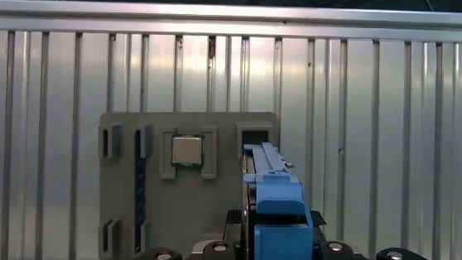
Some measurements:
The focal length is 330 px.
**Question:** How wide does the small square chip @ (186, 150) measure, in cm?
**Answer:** I'd estimate 3.5 centimeters.

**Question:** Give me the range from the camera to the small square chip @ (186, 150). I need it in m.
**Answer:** About 0.371 meters.

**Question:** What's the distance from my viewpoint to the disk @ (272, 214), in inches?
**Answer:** About 4.8 inches.

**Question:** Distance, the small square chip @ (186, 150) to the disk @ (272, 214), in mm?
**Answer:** It's about 263 millimeters.

